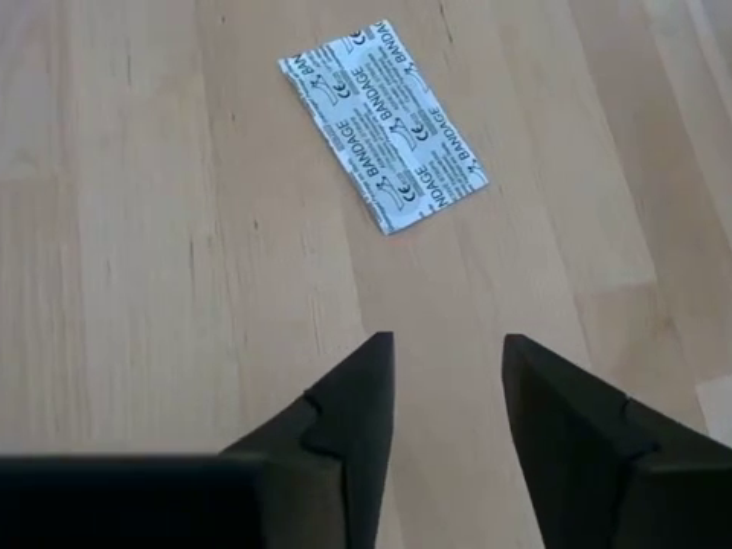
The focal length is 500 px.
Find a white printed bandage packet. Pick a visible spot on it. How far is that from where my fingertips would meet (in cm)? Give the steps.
Where the fingertips would meet: at (456, 356), depth ≈ 10.9 cm
White printed bandage packet: at (404, 154), depth ≈ 21.5 cm
Forward = object depth - fingertip depth = 21.5 - 10.9 = 10.6 cm
Right of the fingertips ≈ -1.2 cm
Down from the fingertips ≈ -6.9 cm
Distance = √(forward² + right² + down²) = √(10.6² + (-1.2)² + (-6.9)²) = 12.7 cm
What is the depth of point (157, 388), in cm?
16.6
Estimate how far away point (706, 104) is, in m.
0.27
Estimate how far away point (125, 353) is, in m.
0.17
